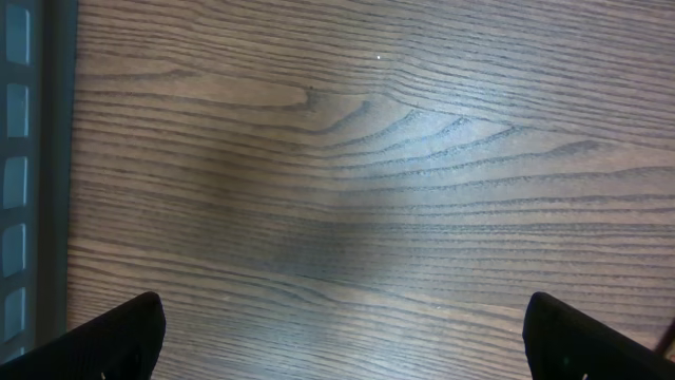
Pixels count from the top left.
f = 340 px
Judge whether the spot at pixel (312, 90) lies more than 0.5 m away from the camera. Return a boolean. False
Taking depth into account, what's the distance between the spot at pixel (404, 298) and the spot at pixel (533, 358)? roughly 0.153 m
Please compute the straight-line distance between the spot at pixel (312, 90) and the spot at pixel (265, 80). My estimate is 0.031 m.
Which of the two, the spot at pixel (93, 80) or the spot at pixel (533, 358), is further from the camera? The spot at pixel (93, 80), by depth.
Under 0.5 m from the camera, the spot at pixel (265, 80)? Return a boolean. True
